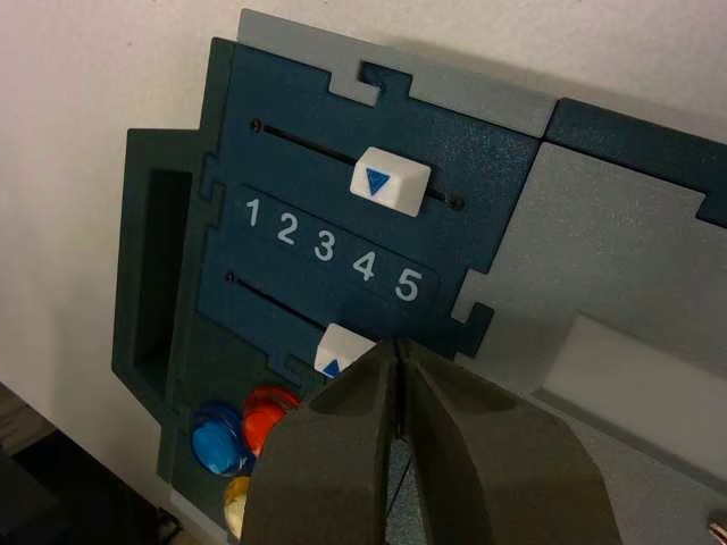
estimated depth of the top slider at (x=389, y=181) - 121 millimeters
the bottom slider at (x=342, y=349) z distance from camera - 147 millimeters
pixel (x=443, y=386) distance to camera - 101 millimeters
pixel (x=57, y=239) vs pixel (x=234, y=219) nearer camera - pixel (x=234, y=219)
pixel (x=399, y=367) depth value - 128 millimeters
sensor-to-pixel (x=581, y=110) distance - 111 millimeters
pixel (x=30, y=228) depth value - 399 millimeters
pixel (x=354, y=305) depth - 153 millimeters
